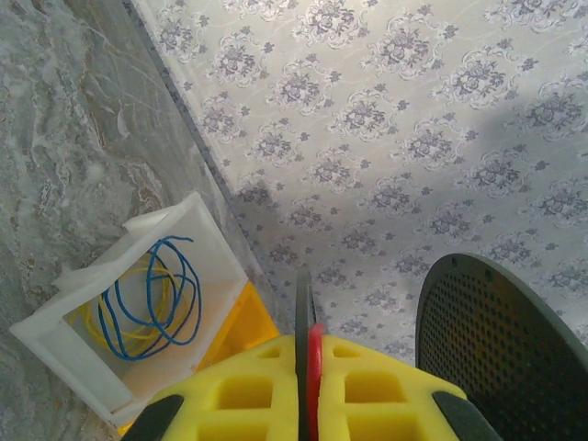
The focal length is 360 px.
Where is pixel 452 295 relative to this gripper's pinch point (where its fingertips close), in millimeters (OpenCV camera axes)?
(62, -4, 55)

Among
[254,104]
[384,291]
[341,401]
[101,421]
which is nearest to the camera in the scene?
[341,401]

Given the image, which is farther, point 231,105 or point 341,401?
point 231,105

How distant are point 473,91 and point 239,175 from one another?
0.33m

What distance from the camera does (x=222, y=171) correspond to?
0.54 m

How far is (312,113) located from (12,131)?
1.018 ft

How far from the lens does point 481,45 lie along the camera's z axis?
1.217 ft

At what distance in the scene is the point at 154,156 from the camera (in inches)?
17.01

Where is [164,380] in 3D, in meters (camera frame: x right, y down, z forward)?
(-0.115, 0.138, 0.309)

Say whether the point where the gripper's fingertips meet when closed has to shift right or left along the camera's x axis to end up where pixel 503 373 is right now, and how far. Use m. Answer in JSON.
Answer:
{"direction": "right", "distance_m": 0.065}

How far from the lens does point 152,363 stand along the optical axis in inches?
13.05

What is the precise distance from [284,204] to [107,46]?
0.970 ft

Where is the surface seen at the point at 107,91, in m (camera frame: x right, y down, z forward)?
(-0.207, -0.141, 0.389)

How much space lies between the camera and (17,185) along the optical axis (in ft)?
0.96

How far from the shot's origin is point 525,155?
1.357 ft

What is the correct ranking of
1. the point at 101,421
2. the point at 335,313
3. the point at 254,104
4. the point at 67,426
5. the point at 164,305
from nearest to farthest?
the point at 67,426, the point at 101,421, the point at 164,305, the point at 254,104, the point at 335,313

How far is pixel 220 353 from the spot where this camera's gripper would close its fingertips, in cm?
39.9

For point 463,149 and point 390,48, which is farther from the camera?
point 463,149

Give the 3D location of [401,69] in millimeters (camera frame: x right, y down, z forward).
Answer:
(116, -171, 404)

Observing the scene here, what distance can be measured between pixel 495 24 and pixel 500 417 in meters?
0.38

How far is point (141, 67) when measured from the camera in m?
0.44

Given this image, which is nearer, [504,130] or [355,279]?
[504,130]

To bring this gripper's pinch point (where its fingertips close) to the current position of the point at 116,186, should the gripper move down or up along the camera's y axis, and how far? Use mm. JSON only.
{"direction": "up", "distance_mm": 71}

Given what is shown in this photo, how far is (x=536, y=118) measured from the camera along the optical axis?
39.1 cm

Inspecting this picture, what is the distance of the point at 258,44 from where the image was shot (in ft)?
1.43

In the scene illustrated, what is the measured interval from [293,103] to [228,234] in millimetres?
208

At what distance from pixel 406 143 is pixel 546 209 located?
188 mm
